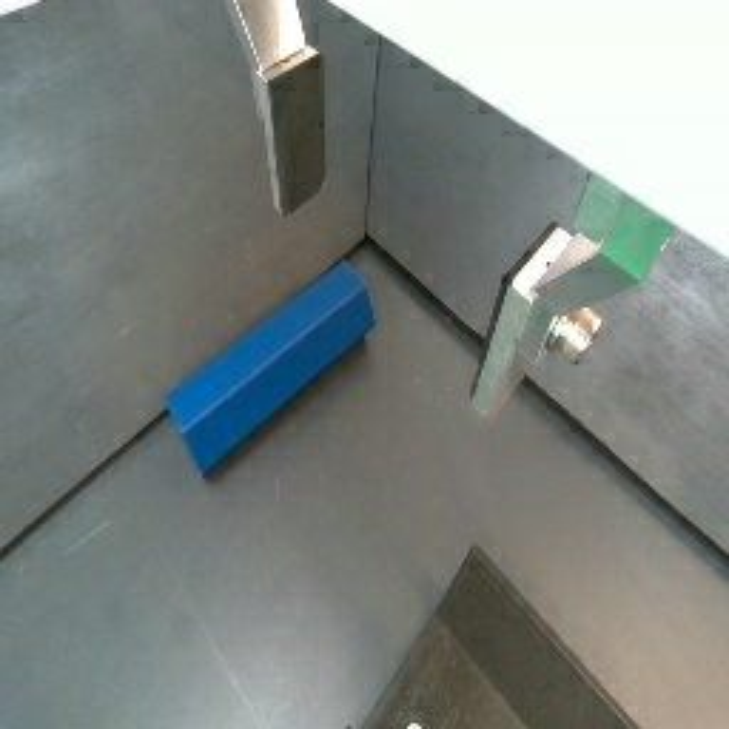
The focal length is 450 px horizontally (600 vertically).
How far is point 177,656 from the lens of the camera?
10.08 inches

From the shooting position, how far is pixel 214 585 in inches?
10.80

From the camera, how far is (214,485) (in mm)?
304

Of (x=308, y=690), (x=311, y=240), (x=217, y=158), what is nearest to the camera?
(x=308, y=690)

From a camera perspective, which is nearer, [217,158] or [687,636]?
[687,636]

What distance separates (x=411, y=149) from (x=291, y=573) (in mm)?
276

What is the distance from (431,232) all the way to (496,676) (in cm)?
25.1

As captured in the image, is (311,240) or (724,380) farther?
(311,240)

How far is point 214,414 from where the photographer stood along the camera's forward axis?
0.282m

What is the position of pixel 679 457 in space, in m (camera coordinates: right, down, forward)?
(0.210, 0.044, 0.287)

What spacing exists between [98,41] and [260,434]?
0.226m

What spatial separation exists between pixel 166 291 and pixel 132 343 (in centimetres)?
3.6

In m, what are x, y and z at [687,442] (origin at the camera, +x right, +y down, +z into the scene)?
(0.214, 0.036, 0.285)

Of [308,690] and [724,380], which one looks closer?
[308,690]

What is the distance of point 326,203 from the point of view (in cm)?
38.5

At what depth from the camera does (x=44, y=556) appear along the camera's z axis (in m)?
0.282

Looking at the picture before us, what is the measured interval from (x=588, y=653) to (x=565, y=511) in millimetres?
67

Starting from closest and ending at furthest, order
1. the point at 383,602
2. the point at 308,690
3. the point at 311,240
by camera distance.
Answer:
the point at 308,690, the point at 383,602, the point at 311,240

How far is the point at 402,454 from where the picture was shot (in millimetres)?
316

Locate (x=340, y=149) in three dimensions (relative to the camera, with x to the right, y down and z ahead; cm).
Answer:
(-1.4, -14.4, 39.0)

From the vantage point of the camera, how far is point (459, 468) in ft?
1.021

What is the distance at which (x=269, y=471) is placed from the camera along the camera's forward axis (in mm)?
310

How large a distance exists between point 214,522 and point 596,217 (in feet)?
0.868
